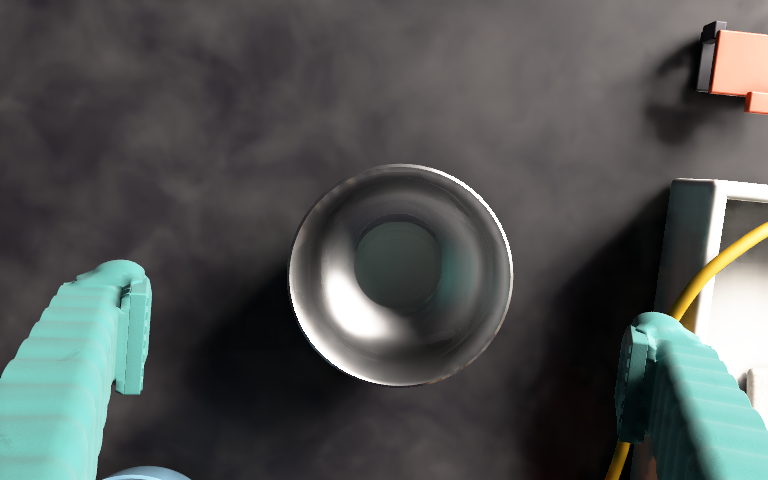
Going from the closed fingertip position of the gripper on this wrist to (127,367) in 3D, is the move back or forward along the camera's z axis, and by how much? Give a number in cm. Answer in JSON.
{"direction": "back", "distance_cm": 4.3}

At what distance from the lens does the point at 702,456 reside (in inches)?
6.19

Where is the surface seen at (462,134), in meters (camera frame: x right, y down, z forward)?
(0.041, -0.054, 0.371)

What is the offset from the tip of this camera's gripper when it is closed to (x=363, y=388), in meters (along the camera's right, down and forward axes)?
(-0.011, 0.037, 0.084)

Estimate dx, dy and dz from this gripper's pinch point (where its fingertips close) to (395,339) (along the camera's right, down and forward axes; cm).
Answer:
(0.5, 0.8, 6.6)

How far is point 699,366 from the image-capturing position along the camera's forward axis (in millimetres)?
241

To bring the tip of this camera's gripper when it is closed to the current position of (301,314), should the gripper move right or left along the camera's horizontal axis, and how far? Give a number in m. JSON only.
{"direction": "left", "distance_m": 0.039}

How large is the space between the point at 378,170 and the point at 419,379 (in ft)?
0.325

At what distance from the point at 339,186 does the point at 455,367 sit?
9.9 cm

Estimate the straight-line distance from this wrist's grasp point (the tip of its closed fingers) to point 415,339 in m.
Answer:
0.068

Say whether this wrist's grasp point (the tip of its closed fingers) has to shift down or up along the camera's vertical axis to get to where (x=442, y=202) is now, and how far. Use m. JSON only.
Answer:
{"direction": "up", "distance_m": 0.061}

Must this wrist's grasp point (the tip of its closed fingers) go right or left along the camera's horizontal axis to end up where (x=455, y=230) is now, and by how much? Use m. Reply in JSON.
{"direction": "right", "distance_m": 0.036}

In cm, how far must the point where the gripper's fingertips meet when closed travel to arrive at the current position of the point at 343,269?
7.6

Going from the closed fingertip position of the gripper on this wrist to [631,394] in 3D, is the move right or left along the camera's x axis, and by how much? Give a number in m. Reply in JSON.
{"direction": "right", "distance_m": 0.089}

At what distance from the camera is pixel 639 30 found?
1.199ft

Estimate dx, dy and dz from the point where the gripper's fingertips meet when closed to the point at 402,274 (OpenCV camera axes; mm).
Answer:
(9, -25, 71)

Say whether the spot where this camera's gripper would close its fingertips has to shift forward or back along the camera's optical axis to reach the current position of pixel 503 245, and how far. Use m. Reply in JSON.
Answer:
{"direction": "forward", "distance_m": 0.028}

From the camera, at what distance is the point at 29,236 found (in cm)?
37.6

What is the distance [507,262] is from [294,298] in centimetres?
9.9

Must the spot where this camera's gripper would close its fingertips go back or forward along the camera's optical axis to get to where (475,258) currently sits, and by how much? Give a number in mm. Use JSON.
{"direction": "forward", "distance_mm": 60}
